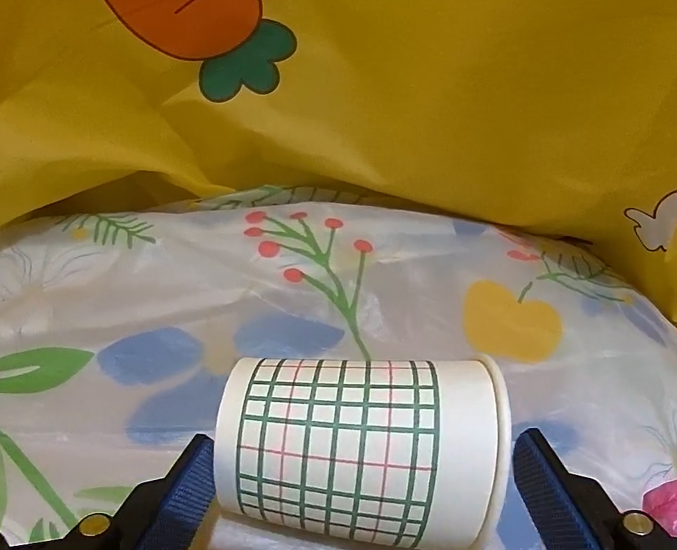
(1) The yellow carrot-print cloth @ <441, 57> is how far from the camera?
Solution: 0.211 m
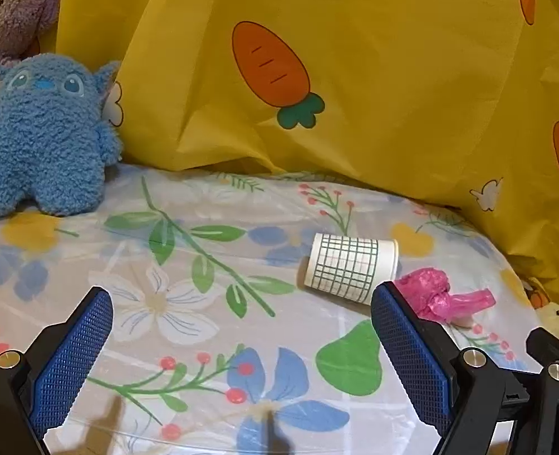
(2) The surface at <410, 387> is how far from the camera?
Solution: 0.085 m
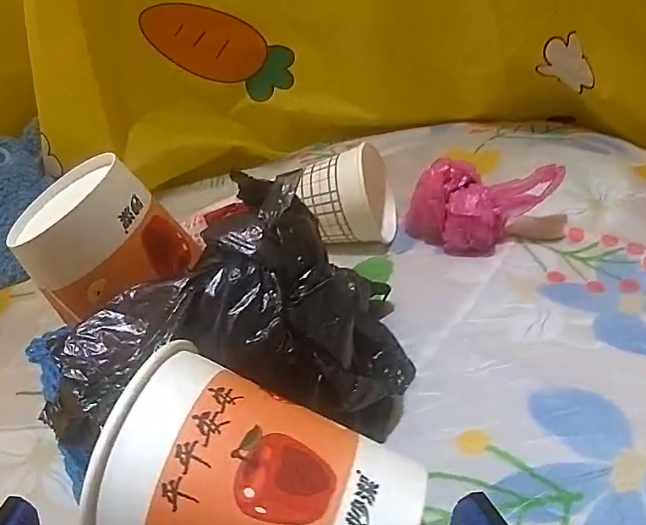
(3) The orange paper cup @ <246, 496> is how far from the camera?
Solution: 0.110 m
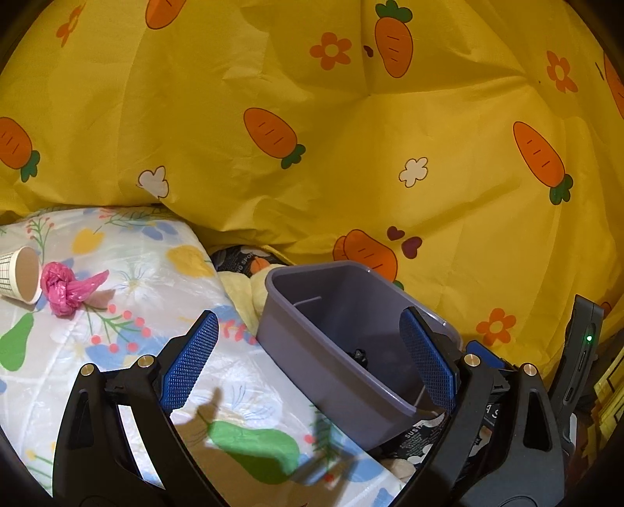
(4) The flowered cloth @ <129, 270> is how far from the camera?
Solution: 0.246 m
